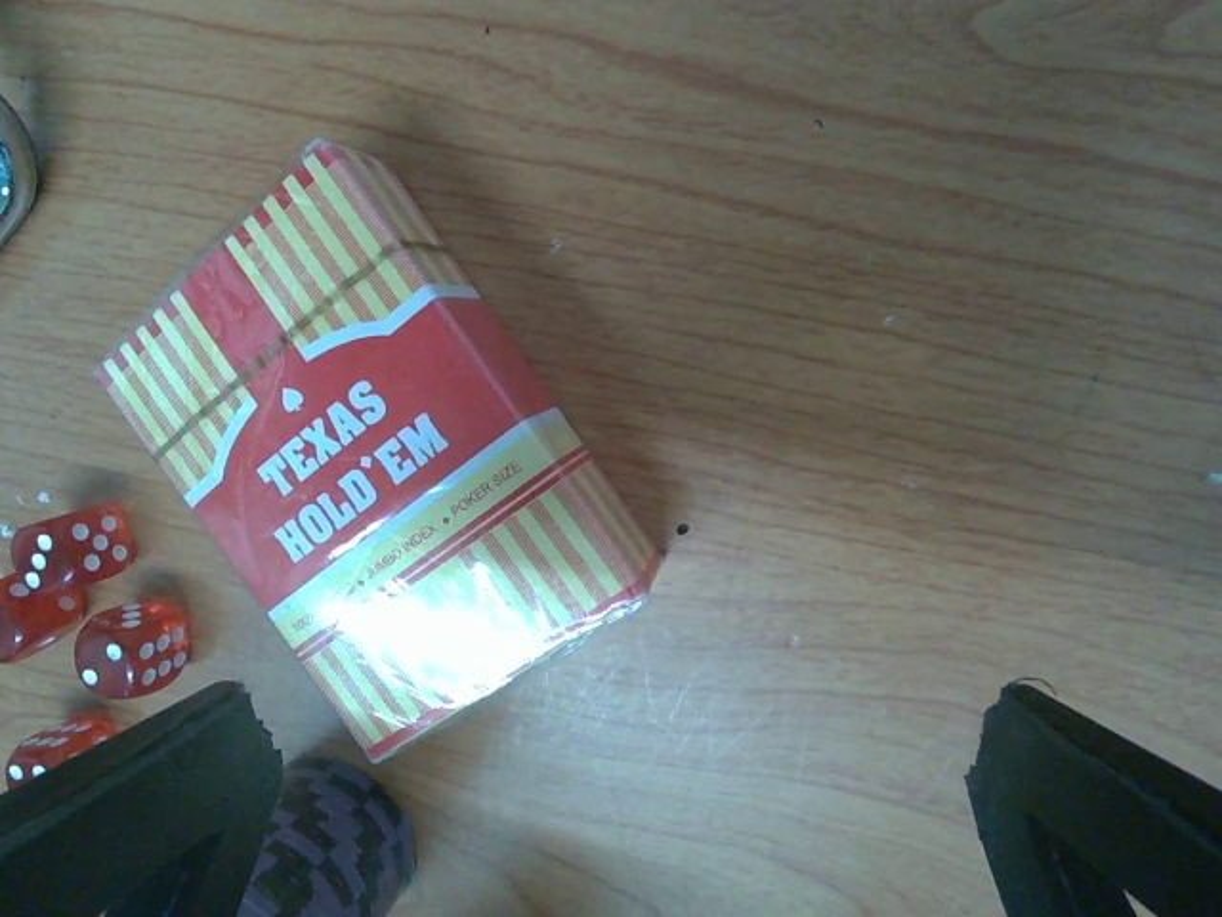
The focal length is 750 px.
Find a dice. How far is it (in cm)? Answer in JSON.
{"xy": [79, 549], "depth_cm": 15.5}
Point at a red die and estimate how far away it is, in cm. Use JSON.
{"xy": [134, 648], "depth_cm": 15.5}
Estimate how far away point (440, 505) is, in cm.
12.5
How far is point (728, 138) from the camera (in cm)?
12.4
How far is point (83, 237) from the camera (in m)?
0.156
